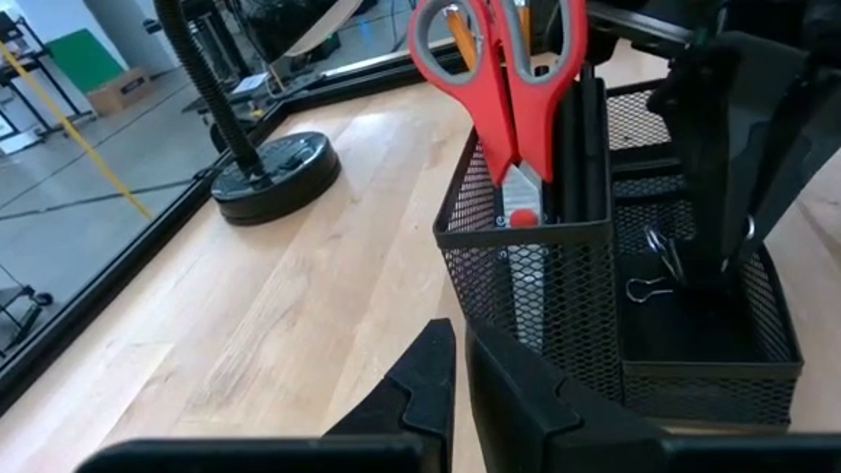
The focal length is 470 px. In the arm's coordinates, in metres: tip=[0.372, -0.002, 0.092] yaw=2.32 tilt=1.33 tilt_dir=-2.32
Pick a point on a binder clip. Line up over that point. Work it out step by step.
Binder clip: at (650, 287)
Where the gripper would land: below the image
Error right in the image ≈ 0.084 m
Error up in the image ≈ 0.098 m
Image right, in the arm's axes = (cos(yaw), sin(yaw)) = (cos(2.32), sin(2.32)) = (-0.681, 0.732)
Image up, in the arm's axes = (-sin(yaw), cos(yaw)) = (-0.732, -0.681)
Move = error right · image right + error up · image up = 0.084 · (-0.681, 0.732) + 0.098 · (-0.732, -0.681) = (-0.129, -0.005) m
Goal = tip + move = (0.372, -0.002) + (-0.129, -0.005) = (0.243, -0.007) m
Distance to move = √((-0.129)² + (-0.005)²) = 0.129 m
Lined up already (within 0.02 m)? 0.129 ≥ 0.02, so no
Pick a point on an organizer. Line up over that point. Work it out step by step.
Organizer: at (552, 288)
Where the gripper would land: below the image
Error right in the image ≈ 0.029 m
Error up in the image ≈ 0.040 m
Image right, in the arm's axes = (cos(yaw), sin(yaw)) = (cos(2.32), sin(2.32)) = (-0.681, 0.732)
Image up, in the arm's axes = (-sin(yaw), cos(yaw)) = (-0.732, -0.681)
Move = error right · image right + error up · image up = 0.029 · (-0.681, 0.732) + 0.040 · (-0.732, -0.681) = (-0.049, -0.006) m
Goal = tip + move = (0.372, -0.002) + (-0.049, -0.006) = (0.323, -0.008) m
Distance to move = √((-0.049)² + (-0.006)²) = 0.049 m
Lined up already (within 0.02 m)? 0.049 ≥ 0.02, so no
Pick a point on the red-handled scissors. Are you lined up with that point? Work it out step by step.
Red-handled scissors: at (501, 73)
Where the gripper would land: below the image
Error right in the image ≈ 0.033 m
Error up in the image ≈ 0.117 m
Image right, in the arm's axes = (cos(yaw), sin(yaw)) = (cos(2.32), sin(2.32)) = (-0.681, 0.732)
Image up, in the arm's axes = (-sin(yaw), cos(yaw)) = (-0.732, -0.681)
Move = error right · image right + error up · image up = 0.033 · (-0.681, 0.732) + 0.117 · (-0.732, -0.681) = (-0.108, -0.056) m
Goal = tip + move = (0.372, -0.002) + (-0.108, -0.056) = (0.264, -0.058) m
Distance to move = √((-0.108)² + (-0.056)²) = 0.122 m
Lined up (within 0.02 m)? 0.122 ≥ 0.02, so no
